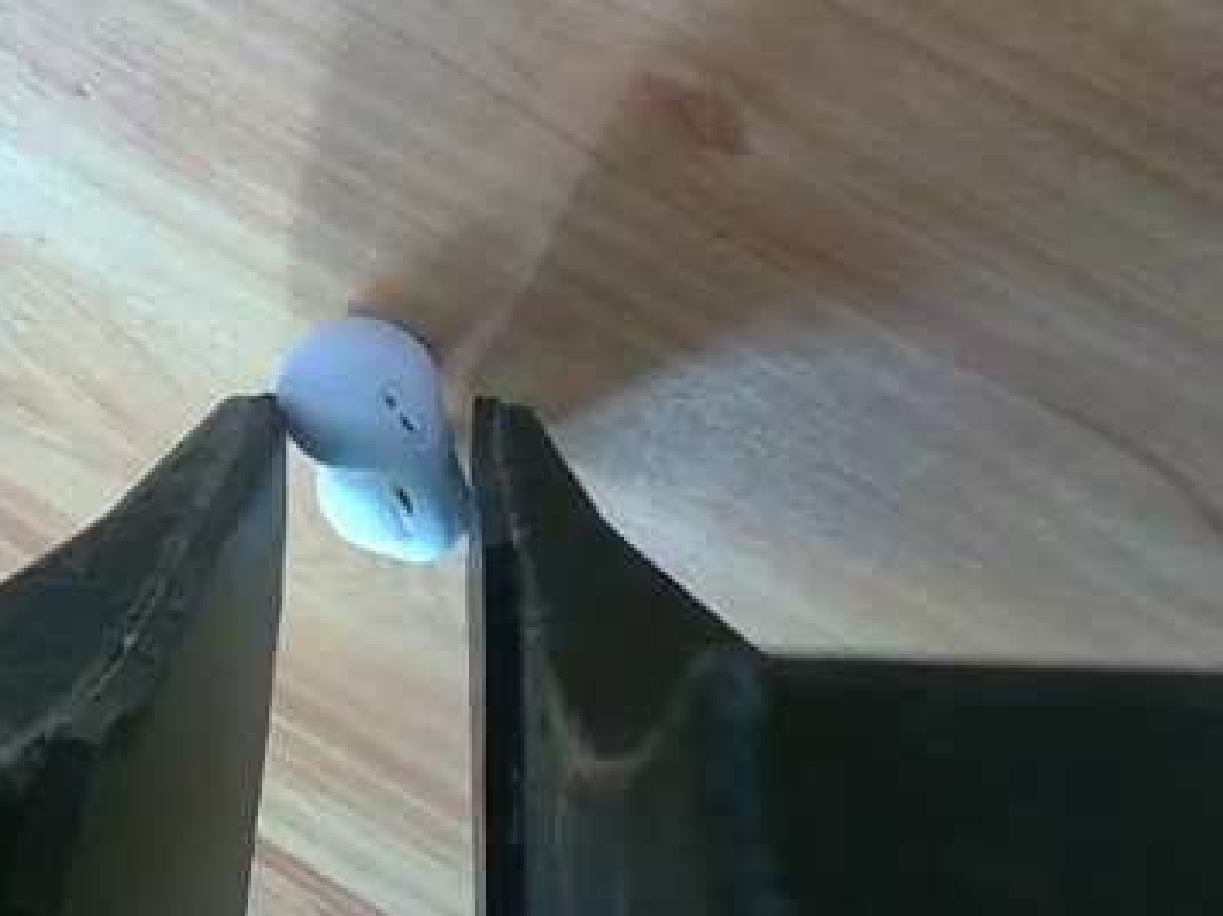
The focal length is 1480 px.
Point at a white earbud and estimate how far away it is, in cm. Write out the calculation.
Pixel: (363, 418)
Edges: (319, 461), (444, 424)
Span in pixels = √((444 − 319)² + (461 − 424)²) = 130 px
True span ≈ 1.4 cm
Depth = focal length × true span ÷ span in pixels = 1480 × 1.4 ÷ 130 = 15.9 cm
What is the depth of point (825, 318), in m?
0.13
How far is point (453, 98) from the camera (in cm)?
12.9
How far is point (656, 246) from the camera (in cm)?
12.9
